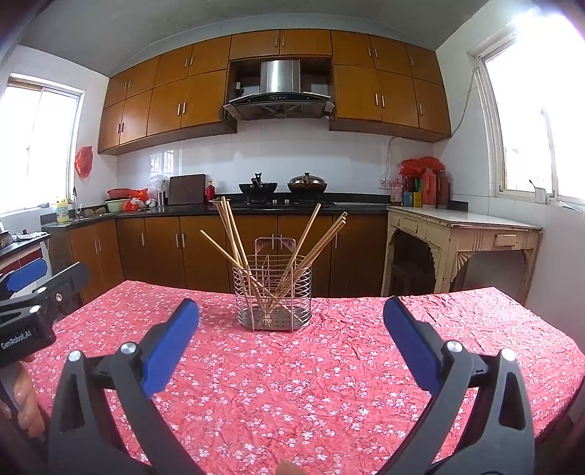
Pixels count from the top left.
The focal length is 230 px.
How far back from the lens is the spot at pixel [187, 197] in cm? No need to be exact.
Roughly 195 cm from the viewpoint.
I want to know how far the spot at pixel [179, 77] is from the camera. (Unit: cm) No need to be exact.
Its depth is about 145 cm.
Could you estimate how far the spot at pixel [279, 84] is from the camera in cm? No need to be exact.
Looks like 150 cm.
